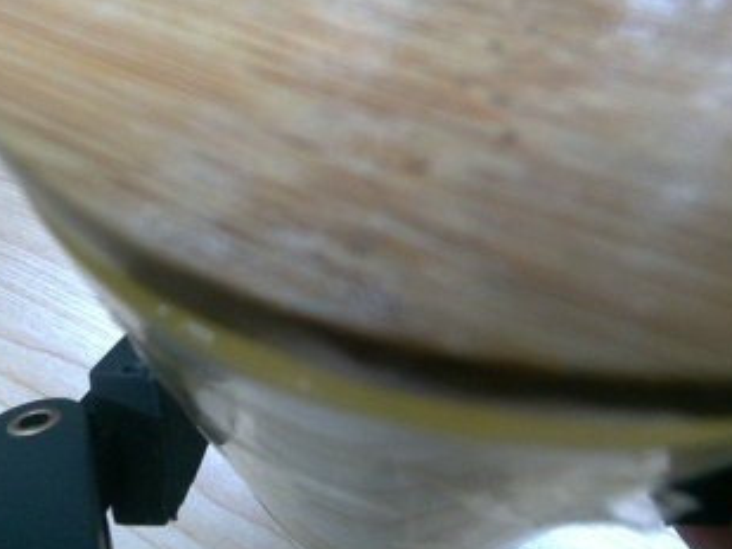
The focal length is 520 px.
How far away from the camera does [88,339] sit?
0.187 m

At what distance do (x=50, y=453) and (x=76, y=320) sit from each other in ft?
0.503

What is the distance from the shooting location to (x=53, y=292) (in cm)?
19.7

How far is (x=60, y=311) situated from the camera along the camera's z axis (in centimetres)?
19.3

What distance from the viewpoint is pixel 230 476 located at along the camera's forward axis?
162 mm

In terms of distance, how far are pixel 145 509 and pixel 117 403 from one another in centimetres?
1.6

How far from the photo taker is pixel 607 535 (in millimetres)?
148

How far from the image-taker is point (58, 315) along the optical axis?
0.630 feet

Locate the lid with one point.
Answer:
[448,157]

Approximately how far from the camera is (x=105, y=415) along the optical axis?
6.6 centimetres

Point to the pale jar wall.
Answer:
(389,486)

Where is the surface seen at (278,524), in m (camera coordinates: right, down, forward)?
(-0.026, 0.073, 0.150)

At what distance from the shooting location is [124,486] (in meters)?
0.068

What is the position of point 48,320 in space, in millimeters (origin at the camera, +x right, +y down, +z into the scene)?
(-119, 17, 191)
